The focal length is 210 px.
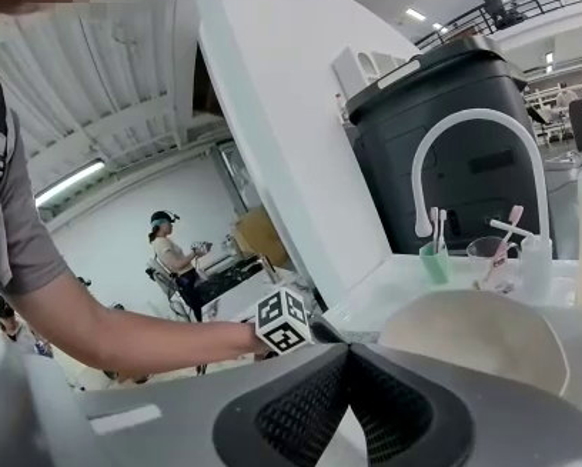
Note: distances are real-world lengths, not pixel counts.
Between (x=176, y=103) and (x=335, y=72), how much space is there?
173.5 centimetres

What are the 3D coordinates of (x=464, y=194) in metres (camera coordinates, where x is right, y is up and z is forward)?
(0.477, 0.113, 0.472)

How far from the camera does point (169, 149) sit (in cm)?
337.7

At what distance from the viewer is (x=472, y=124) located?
1.268ft

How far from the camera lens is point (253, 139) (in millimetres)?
659

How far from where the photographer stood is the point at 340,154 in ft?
2.08

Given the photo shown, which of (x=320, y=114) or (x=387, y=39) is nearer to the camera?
(x=320, y=114)

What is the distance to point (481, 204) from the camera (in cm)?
44.1

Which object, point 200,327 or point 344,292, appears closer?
point 200,327

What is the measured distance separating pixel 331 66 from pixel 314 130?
1.63 m

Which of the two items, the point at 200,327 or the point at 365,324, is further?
the point at 365,324

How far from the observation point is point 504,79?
0.30 metres

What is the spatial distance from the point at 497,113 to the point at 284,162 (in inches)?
19.02

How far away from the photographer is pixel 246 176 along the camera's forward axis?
2301mm

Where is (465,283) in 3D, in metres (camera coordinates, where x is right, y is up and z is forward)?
(0.389, -0.119, 0.378)

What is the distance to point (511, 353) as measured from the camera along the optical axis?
0.744ft

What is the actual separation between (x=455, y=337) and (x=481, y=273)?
0.16 meters

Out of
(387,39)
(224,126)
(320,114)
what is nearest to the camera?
(320,114)

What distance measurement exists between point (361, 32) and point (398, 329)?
282.8 centimetres

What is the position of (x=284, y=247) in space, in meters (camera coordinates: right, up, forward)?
(-0.052, -0.111, 1.706)

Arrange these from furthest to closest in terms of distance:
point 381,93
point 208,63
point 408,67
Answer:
point 208,63 → point 381,93 → point 408,67

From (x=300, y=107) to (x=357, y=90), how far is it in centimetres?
146.3

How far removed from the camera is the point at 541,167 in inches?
6.64
